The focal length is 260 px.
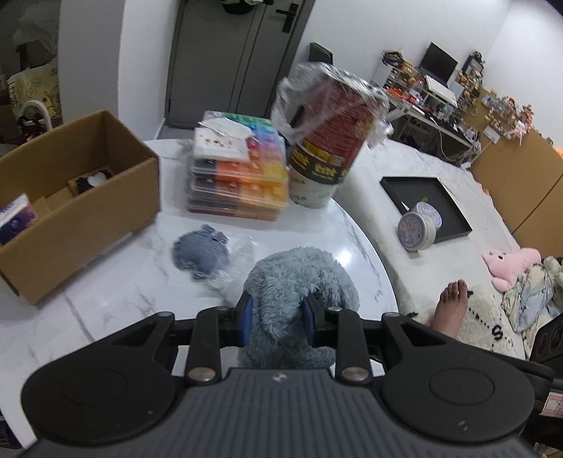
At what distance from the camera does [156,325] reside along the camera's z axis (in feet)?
0.275

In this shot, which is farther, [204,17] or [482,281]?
[204,17]

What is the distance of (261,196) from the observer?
13.36 inches

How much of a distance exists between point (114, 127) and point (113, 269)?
7.21 inches

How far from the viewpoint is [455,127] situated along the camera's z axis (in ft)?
5.271

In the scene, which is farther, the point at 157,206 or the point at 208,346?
the point at 157,206

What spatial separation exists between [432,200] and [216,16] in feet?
5.251

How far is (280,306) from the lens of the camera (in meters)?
0.134

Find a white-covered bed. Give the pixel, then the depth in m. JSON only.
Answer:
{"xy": [457, 190], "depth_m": 1.361}

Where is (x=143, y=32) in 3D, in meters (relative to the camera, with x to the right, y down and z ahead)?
(-0.523, -0.782, 0.678)

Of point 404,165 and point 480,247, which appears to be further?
point 404,165

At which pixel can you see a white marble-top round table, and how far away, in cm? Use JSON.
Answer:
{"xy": [116, 306], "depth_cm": 22.7}

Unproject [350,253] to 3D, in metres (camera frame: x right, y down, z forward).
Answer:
(0.106, 0.026, 0.378)

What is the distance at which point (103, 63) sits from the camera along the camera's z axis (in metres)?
0.550

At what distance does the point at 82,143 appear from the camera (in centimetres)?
27.1

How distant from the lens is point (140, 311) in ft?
0.768

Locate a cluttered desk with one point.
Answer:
(436, 116)

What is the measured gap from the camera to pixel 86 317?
0.677 feet

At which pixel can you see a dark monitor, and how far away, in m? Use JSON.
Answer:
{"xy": [439, 65], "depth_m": 1.432}

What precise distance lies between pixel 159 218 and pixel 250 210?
12.2cm

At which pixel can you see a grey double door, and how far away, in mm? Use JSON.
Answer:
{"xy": [232, 59], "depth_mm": 1396}

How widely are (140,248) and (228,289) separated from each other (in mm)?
120
